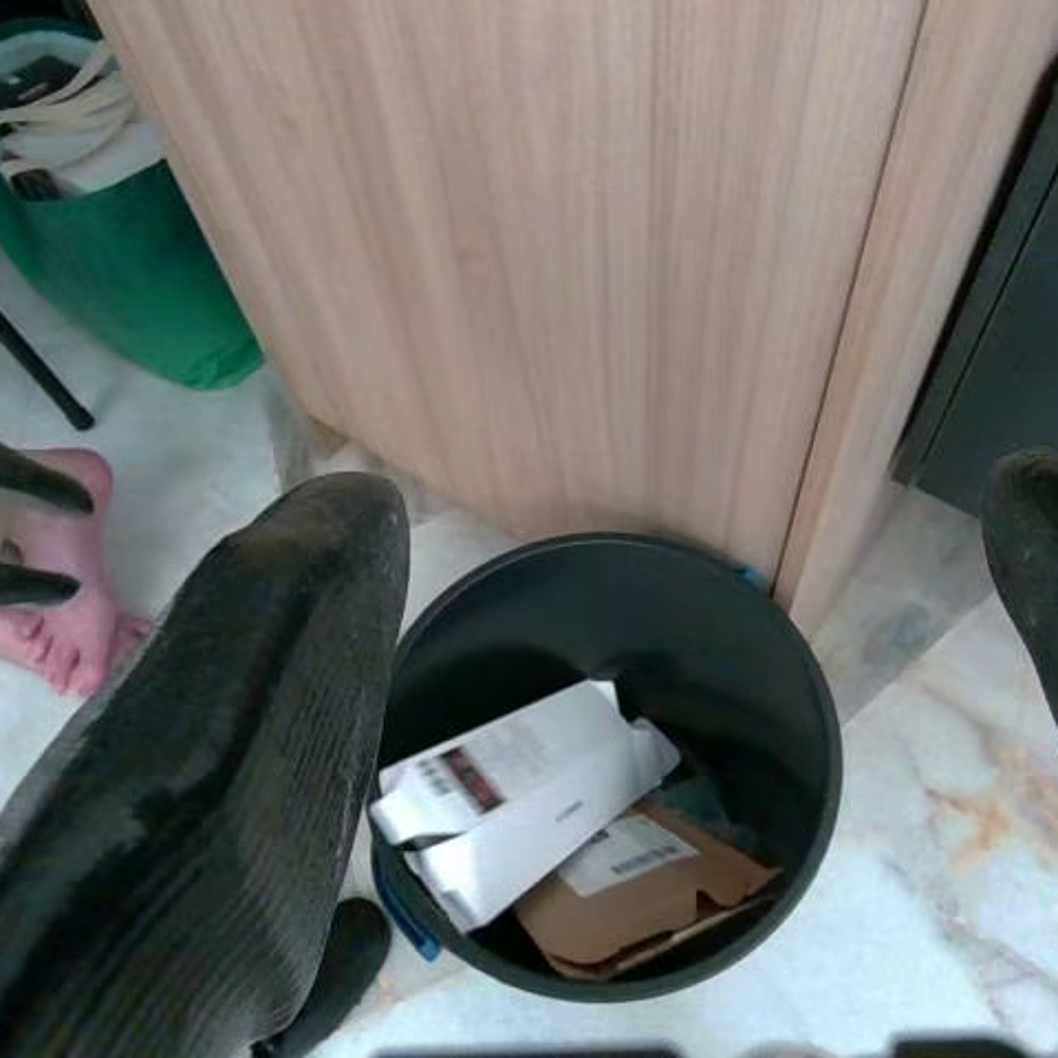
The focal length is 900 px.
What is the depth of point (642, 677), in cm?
73.7
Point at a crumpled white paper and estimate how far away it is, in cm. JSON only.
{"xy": [512, 805], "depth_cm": 58.3}
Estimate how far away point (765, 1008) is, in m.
0.70
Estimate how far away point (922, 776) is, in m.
0.80
